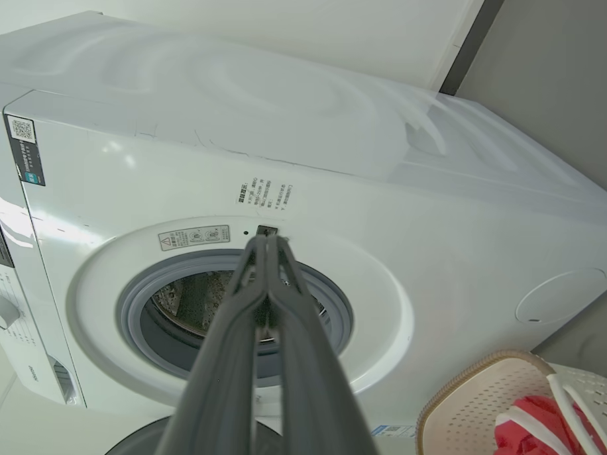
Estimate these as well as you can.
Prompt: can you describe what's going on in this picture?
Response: a gripper is in front of a white front-loading washing machine with its round door open and some patterned fabric inside the drum. a light-coloured basket with something red and white in it sits in the bottom right corner. the walls behind are white and grey.

Prompt: How far from the camera would you say the basket near (476, 403) is? Tell me briefly.
Response: Approximately 53.8 centimetres.

Prompt: Farther one, the spot at pixel (24, 13) or the spot at pixel (79, 306)? Tell me briefly.
Response: The spot at pixel (24, 13) is the more distant one.

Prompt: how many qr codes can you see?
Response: there's one qr code, on the dark sticker.

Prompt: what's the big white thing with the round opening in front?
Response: a front-loading washing machine

